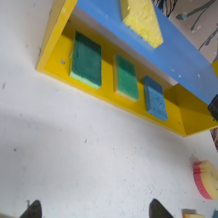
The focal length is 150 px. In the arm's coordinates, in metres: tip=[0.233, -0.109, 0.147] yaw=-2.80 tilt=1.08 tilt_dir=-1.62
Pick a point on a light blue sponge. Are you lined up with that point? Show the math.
Light blue sponge: at (155, 98)
Going straight down, the gripper lands at: (32, 204)
Offset right in the image ≈ 0.294 m
Offset up in the image ≈ 0.256 m
Image right, in the arm's axes = (cos(yaw), sin(yaw)) = (cos(-2.80), sin(-2.80)) = (-0.942, -0.335)
Image up, in the arm's axes = (-sin(yaw), cos(yaw)) = (0.335, -0.942)
Move = offset right · image right + offset up · image up = 0.294 · (-0.942, -0.335) + 0.256 · (0.335, -0.942) = (-0.191, -0.340) m
Goal = tip + move = (0.233, -0.109) + (-0.191, -0.340) = (0.042, -0.449) m
Distance to move = √((-0.191)² + (-0.340)²) = 0.390 m
Lined up (within 0.02 m)? 0.390 ≥ 0.02, so no
